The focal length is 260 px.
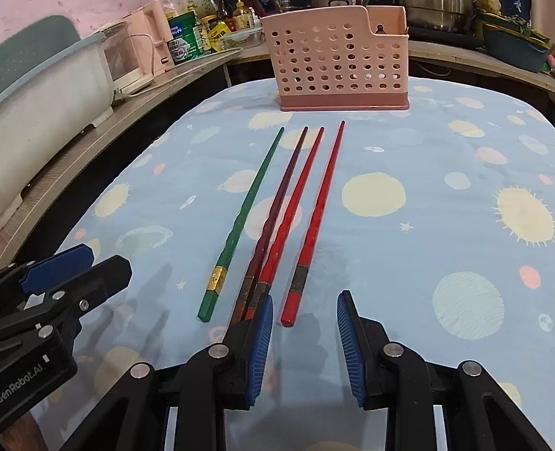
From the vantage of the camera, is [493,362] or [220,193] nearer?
[493,362]

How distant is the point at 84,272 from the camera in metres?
0.103

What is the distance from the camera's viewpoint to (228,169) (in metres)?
0.276

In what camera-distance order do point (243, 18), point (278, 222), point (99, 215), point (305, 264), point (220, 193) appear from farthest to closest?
point (243, 18)
point (99, 215)
point (220, 193)
point (278, 222)
point (305, 264)

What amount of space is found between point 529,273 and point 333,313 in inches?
5.58

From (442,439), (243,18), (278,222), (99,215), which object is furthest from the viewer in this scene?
(243,18)

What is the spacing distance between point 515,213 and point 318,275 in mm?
172

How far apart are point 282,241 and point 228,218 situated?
2.34 inches

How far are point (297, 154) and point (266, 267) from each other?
136 mm

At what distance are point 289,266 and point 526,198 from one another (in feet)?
0.714

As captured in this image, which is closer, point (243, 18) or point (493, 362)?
point (493, 362)

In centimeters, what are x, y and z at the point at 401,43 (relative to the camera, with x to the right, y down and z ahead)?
(14.3, -22.5, 24.0)

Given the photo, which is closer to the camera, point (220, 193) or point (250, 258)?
point (250, 258)

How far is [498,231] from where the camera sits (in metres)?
0.146

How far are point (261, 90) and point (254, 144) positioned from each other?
8.94 inches

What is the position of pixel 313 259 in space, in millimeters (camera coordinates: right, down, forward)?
(24, 22, 173)

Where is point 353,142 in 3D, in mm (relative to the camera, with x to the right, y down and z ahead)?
(78, -87, 259)

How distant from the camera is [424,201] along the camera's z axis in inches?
7.21

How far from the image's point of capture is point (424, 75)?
1.835 feet

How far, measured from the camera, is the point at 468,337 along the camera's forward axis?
109 millimetres

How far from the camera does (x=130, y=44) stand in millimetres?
515

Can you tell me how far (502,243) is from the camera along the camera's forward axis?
0.455 feet

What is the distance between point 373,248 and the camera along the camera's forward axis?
0.548 feet
